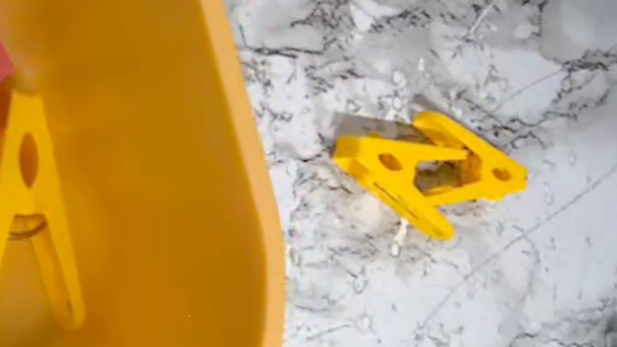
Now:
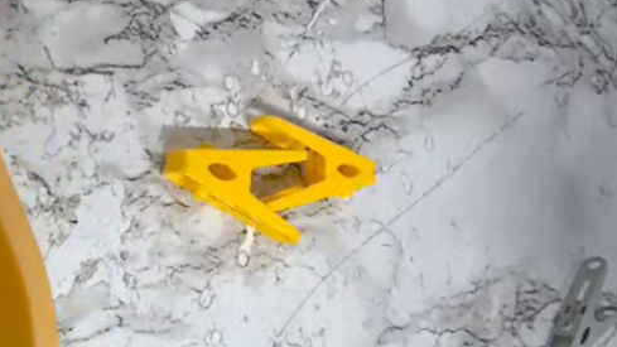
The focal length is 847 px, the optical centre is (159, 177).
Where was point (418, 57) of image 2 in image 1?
[568, 70]
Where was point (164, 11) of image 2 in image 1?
[345, 2]
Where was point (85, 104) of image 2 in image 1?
[269, 83]
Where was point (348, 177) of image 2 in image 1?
[501, 180]
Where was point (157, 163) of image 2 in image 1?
[328, 147]
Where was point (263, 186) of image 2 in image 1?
[421, 180]
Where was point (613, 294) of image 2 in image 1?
out of view
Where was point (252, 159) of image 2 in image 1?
[416, 153]
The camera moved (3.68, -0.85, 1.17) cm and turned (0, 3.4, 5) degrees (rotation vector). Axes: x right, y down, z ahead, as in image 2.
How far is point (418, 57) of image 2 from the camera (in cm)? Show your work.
Match in image 1: (568, 70)
Lens distortion: small, but non-square pixels can throw off triangulation
Depth by eye ≈ 33.5 cm
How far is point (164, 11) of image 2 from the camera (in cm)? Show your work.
Match in image 1: (345, 2)
Lens distortion: small, but non-square pixels can throw off triangulation
Depth by eye ≈ 25.9 cm
